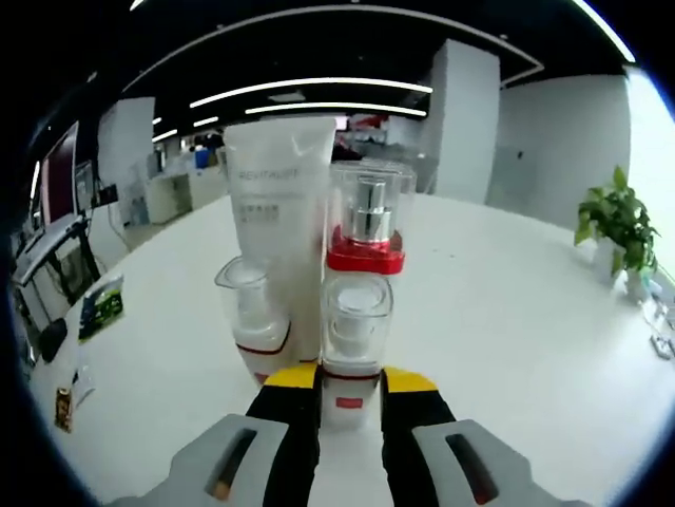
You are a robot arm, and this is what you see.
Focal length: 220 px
The distance between the lens and the surface at <293, 241> is 0.10 metres.
Along the camera's viewing axis, the surface at <459, 192> is 2.35 metres out.
Measured from the camera, the surface at <201, 100> is 2.97 metres away.
Looking through the camera, the surface at <310, 280> is about 0.11 metres away.
The z-distance from the camera to the surface at <309, 241> is 0.11 metres.
